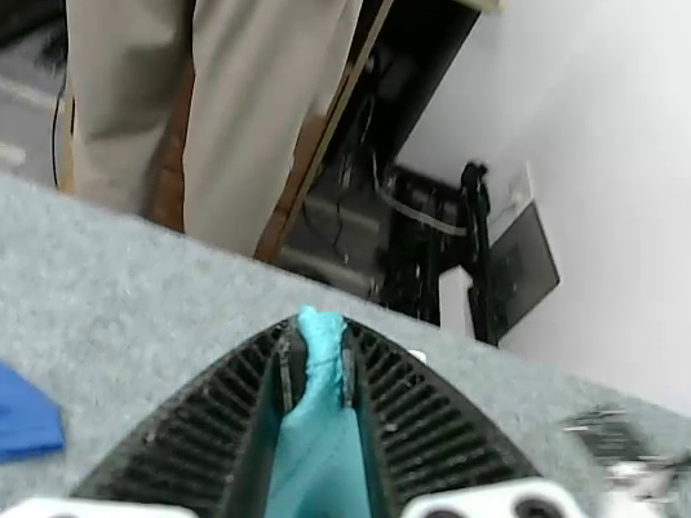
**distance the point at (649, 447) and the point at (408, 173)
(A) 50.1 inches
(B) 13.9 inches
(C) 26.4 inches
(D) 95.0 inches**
A

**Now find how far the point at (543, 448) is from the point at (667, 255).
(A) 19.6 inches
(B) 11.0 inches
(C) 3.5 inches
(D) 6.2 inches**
A

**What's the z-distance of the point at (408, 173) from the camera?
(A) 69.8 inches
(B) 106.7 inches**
A

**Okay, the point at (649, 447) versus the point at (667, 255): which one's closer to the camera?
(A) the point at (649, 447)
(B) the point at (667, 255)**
A

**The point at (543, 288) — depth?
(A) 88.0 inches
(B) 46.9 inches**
B

